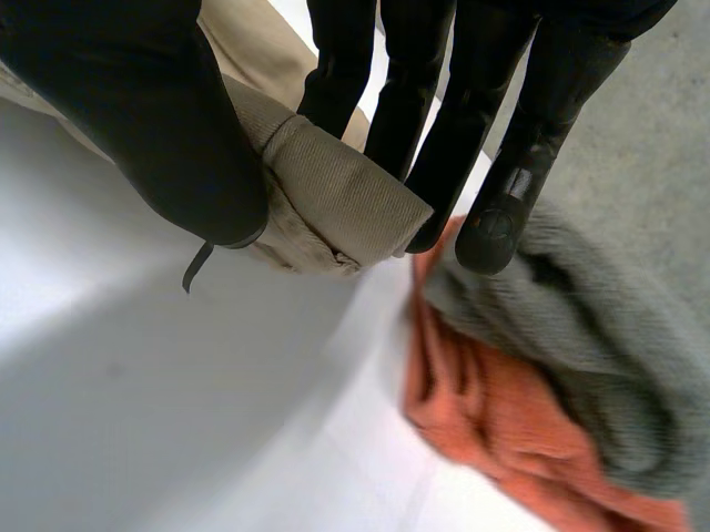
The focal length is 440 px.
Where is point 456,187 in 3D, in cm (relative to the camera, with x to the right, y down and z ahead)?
(3.2, -2.3, 13.4)

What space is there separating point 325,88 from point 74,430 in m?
0.138

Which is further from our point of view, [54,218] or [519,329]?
[519,329]

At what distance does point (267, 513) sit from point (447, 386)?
0.112 m

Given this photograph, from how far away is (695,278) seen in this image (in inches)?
23.11

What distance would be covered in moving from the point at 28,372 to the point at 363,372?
0.484 ft

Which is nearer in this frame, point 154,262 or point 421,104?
point 421,104

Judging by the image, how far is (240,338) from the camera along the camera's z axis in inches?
7.76

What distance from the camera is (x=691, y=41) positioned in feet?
1.630

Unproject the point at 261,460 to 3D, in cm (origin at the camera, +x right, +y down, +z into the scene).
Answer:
(-3.5, 7.8, 17.2)

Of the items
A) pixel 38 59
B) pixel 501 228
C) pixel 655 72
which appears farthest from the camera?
pixel 655 72

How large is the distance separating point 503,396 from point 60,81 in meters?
0.232

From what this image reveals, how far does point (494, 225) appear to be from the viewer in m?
0.113

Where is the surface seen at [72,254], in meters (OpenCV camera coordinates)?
(-0.108, -0.003, 0.168)

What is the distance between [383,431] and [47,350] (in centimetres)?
15.0

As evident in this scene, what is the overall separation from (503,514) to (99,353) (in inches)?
8.80

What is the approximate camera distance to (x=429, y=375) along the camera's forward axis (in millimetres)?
250

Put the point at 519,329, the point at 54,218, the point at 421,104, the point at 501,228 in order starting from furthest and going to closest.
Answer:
1. the point at 519,329
2. the point at 54,218
3. the point at 421,104
4. the point at 501,228

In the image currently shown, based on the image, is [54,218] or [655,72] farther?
[655,72]

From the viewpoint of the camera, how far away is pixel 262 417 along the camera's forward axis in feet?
0.598

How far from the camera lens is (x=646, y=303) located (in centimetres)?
18.0

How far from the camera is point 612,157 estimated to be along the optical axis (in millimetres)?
575

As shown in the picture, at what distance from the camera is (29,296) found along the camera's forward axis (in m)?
0.151
